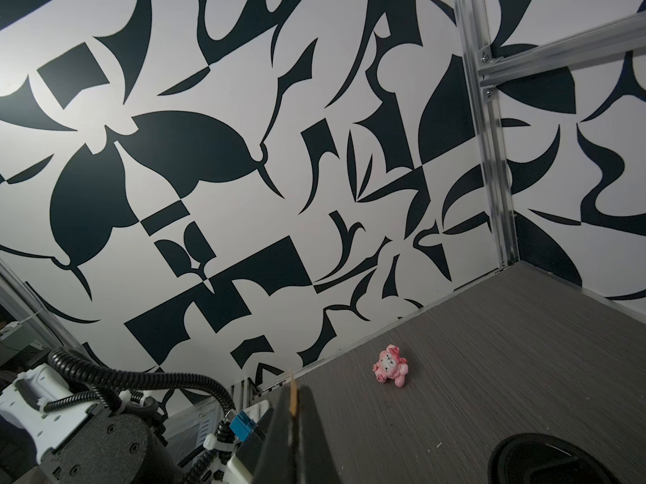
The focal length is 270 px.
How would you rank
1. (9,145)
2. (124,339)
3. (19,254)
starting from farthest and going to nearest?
(124,339) → (19,254) → (9,145)

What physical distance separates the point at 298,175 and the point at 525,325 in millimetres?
513

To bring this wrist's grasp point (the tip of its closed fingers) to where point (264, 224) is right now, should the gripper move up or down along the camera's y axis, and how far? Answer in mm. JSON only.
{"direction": "up", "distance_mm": 88}

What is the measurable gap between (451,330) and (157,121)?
69.7 cm

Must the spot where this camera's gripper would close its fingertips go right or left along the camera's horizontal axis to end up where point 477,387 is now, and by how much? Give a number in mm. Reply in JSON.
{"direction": "right", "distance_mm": 267}

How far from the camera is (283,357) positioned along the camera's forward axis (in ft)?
2.355

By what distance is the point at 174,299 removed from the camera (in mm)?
595

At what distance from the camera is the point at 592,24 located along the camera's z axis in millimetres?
400

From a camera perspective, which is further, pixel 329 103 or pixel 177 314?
pixel 177 314

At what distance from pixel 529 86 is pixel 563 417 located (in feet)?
1.630

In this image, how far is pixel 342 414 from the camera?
532 mm

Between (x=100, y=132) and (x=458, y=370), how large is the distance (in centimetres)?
76.9

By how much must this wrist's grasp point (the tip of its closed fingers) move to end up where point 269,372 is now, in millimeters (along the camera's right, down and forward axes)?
(-142, 281, 630)

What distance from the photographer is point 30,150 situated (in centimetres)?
44.0

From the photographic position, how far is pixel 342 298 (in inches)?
27.48

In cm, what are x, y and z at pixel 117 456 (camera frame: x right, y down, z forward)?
(-15.0, 14.6, 18.3)

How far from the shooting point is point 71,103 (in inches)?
17.13

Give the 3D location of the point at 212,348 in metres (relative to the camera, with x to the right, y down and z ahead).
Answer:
(-0.282, 0.252, 0.661)

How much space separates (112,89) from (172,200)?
200 mm

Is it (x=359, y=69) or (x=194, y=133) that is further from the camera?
(x=359, y=69)

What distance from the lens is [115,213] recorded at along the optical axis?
507 millimetres

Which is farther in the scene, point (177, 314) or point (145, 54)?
point (177, 314)

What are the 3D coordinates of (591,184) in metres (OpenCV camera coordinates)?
(0.442, -0.088, 0.496)

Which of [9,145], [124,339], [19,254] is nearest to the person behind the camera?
[9,145]

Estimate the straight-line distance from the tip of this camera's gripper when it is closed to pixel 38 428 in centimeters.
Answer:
34.3

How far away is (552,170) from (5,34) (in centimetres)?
95.7

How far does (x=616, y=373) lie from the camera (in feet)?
1.428
